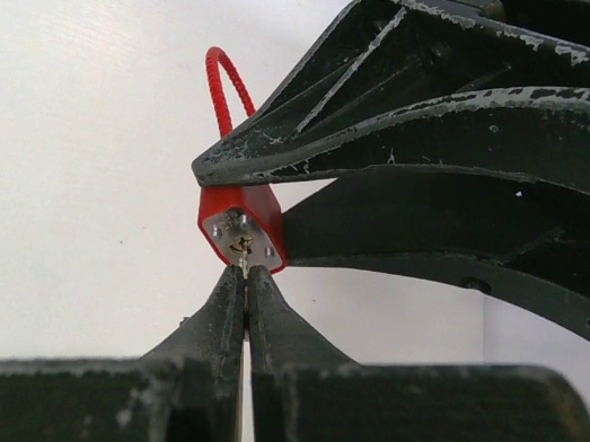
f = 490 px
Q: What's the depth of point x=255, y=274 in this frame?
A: 13.0 centimetres.
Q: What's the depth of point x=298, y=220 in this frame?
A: 17.4 centimetres.
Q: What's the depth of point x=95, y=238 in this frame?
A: 35.4 centimetres.
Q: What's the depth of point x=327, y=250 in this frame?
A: 16.0 centimetres.
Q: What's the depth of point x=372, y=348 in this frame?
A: 57.4 centimetres.
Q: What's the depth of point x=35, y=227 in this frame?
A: 32.5 centimetres.
